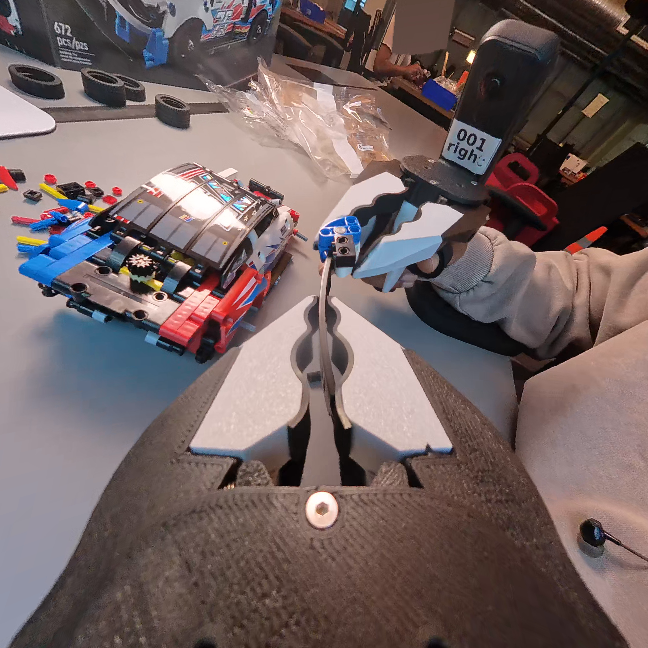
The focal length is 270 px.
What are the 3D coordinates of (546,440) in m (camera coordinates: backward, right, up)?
(-0.228, 0.187, -0.098)

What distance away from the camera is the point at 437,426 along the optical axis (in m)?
0.070

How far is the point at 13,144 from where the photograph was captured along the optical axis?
24.5 centimetres

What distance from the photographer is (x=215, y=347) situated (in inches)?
6.83

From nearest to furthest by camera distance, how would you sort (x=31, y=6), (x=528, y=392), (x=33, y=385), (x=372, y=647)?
(x=372, y=647), (x=33, y=385), (x=528, y=392), (x=31, y=6)

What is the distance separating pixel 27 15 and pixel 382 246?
521 millimetres

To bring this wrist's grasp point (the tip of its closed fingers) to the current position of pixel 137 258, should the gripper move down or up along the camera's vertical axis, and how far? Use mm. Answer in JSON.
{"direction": "up", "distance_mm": 23}

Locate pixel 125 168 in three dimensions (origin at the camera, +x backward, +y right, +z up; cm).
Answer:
(-28.6, -20.9, 16.3)

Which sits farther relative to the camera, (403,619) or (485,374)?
(485,374)

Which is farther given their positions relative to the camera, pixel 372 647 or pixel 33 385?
pixel 33 385

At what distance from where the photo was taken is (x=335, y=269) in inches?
5.78

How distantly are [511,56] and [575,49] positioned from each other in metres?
6.611

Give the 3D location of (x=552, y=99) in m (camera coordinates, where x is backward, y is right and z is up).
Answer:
(-4.305, 3.626, 3.562)

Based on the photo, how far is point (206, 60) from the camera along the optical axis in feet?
1.560

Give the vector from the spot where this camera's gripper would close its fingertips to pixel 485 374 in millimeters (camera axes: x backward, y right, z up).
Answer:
(-162, 187, -73)

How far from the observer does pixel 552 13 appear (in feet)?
13.149

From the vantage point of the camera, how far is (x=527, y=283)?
1.003 feet

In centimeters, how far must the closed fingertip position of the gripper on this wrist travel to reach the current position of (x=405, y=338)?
17.3

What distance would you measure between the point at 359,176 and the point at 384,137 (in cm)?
49.0

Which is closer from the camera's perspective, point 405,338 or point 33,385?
point 33,385

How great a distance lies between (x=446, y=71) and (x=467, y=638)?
5.099 m

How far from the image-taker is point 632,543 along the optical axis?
0.164 meters

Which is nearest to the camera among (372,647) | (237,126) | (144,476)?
(372,647)

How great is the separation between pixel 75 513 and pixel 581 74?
6.854 metres

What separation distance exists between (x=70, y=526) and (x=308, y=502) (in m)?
0.143

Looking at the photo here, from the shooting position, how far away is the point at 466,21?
4.243 m

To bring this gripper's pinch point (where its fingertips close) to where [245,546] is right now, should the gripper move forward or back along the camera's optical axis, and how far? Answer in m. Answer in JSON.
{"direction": "back", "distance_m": 0.107}
